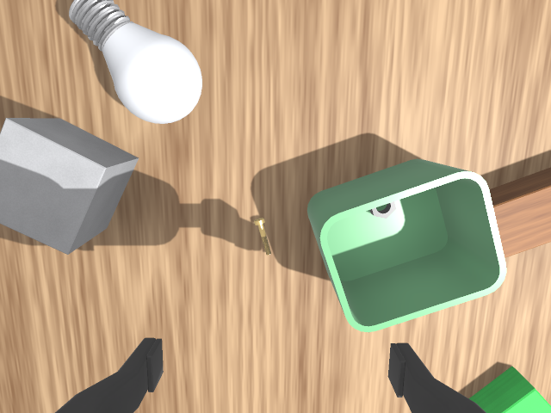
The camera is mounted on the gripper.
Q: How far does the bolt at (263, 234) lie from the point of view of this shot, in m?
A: ~0.273m
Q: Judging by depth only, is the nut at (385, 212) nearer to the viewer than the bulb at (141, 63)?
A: Nope
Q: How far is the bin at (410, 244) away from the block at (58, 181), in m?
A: ~0.232m
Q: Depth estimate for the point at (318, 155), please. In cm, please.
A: ~26.8cm
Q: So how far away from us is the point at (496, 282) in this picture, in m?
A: ~0.219m
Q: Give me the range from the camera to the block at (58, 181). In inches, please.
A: ~8.3in
